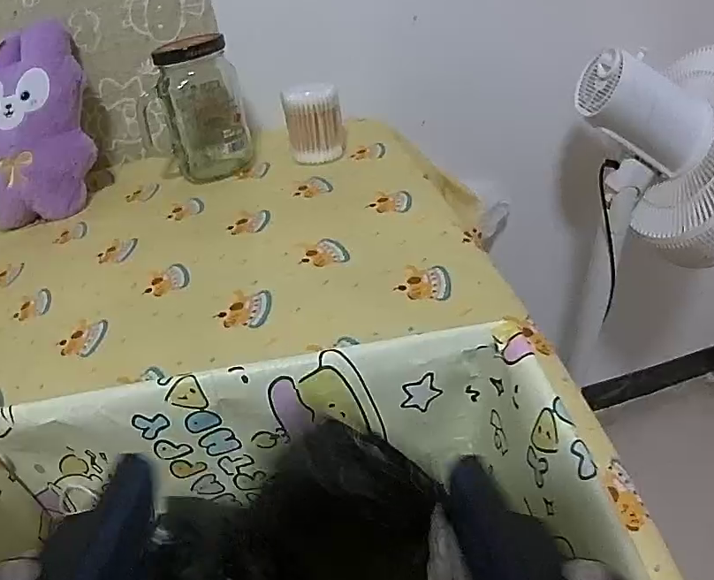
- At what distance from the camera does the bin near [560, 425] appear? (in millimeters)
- About 135 millimeters.
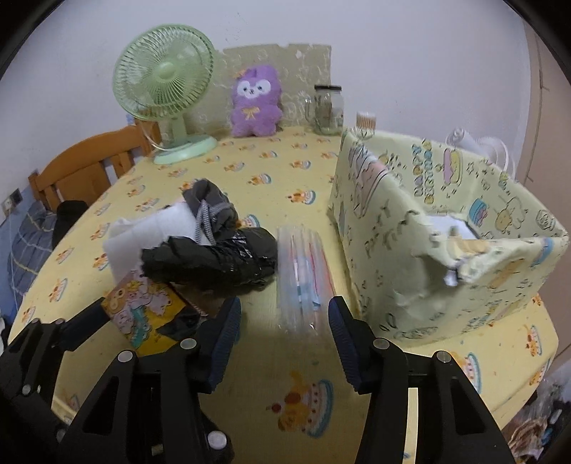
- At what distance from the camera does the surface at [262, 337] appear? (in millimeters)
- About 141 millimeters.
